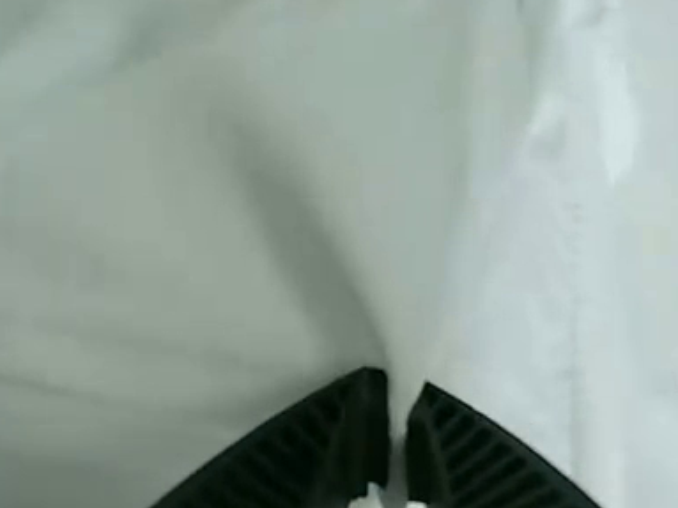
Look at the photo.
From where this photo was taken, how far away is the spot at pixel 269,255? Approximately 16.4 cm.
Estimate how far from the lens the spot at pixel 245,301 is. The spot at pixel 245,301 sits about 16.5 cm away.
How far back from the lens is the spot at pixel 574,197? I'd say 17.2 cm.
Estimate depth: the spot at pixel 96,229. Approximately 16.8 cm.
